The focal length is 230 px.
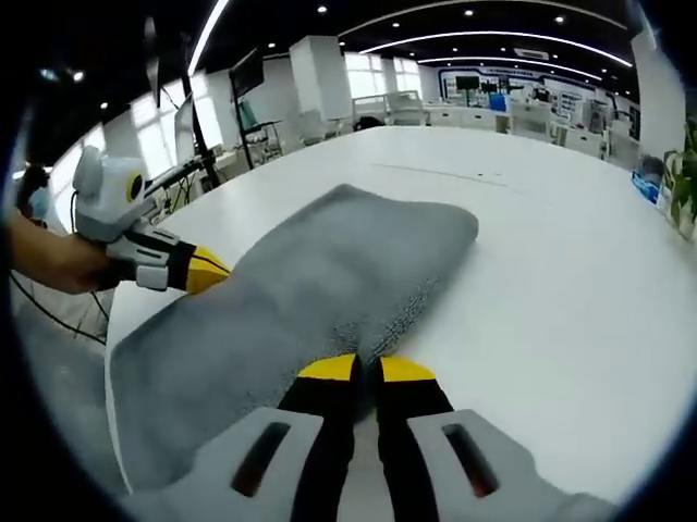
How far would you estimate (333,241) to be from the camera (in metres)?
0.199

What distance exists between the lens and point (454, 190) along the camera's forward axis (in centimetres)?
29.1

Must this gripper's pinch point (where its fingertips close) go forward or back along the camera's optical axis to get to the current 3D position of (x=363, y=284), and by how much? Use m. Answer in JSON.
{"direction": "forward", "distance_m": 0.025}

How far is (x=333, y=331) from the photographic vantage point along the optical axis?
12.8cm

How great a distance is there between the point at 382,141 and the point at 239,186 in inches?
17.51

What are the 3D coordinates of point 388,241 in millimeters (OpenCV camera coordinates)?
(22, -9, 182)

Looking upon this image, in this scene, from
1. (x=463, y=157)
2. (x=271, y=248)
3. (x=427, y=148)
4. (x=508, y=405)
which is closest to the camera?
(x=508, y=405)

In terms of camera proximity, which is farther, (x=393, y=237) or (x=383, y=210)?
(x=383, y=210)

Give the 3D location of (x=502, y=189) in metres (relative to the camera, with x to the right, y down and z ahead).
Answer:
(0.205, -0.093, 0.278)

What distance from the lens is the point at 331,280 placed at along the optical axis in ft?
0.538

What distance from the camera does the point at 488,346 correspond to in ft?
0.378

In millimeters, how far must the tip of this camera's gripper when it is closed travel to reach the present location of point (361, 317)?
22

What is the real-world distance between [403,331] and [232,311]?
0.413 ft

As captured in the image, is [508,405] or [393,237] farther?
[393,237]

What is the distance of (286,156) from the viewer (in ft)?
2.459

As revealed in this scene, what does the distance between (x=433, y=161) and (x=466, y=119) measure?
92.07 inches

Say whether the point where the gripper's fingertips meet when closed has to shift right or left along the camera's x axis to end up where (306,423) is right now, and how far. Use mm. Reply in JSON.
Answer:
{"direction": "left", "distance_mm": 27}

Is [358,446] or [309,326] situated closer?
[358,446]

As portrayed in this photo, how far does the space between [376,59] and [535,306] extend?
6.960 metres

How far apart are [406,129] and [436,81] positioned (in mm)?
7438

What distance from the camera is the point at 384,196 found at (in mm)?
306

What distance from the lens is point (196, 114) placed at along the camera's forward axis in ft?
1.999

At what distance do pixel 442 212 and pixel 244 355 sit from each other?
0.619 ft

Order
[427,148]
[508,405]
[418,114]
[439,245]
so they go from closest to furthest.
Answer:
[508,405] → [439,245] → [427,148] → [418,114]

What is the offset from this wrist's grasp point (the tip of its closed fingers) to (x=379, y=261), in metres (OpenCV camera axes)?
(0.003, -0.050, 0.039)

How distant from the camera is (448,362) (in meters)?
0.114

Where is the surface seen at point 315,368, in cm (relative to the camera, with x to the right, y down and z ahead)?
(-2.0, 5.1, 9.3)
